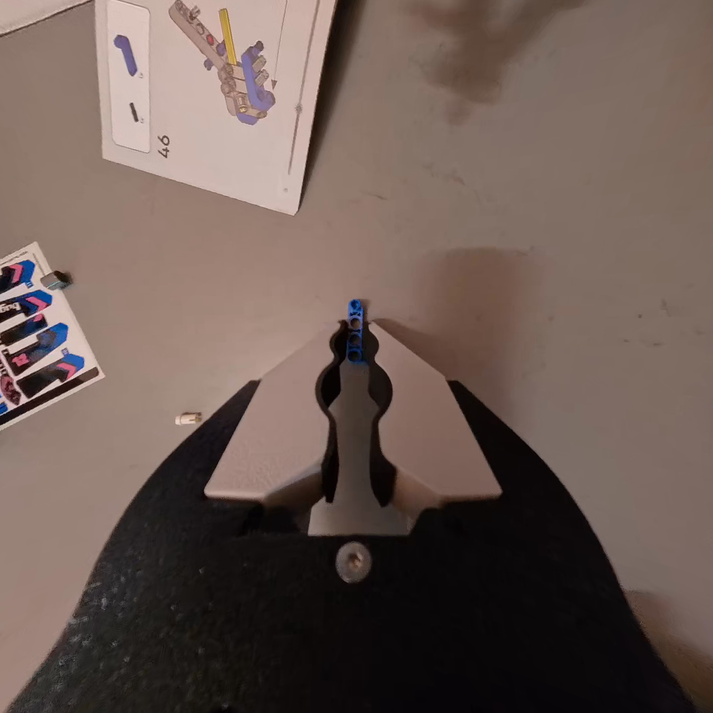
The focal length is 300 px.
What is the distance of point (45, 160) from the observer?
0.155 metres

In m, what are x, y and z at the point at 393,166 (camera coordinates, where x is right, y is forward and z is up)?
(0.019, 0.151, 0.096)

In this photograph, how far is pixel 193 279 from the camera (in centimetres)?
15.6

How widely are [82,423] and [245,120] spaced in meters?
0.176

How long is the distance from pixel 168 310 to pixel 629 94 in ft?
0.835

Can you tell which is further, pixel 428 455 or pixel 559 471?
pixel 559 471

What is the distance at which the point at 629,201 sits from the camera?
14.8 centimetres

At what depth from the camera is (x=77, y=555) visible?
162mm

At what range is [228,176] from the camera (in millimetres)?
150

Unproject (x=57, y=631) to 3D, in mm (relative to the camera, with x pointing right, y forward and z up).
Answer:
(-163, 164, -151)

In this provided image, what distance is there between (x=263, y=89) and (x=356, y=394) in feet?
0.489

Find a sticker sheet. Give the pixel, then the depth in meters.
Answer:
[39,336], 0.159 meters

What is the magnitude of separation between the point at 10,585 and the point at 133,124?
9.94 inches

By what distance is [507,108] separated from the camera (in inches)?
5.85

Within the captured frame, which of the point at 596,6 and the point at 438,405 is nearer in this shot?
the point at 438,405

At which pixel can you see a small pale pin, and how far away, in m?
[188,419], 0.153 m

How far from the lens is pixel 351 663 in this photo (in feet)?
0.131

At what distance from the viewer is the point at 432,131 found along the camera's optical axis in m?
0.150

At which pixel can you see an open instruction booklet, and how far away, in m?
(208, 97), 0.140 m
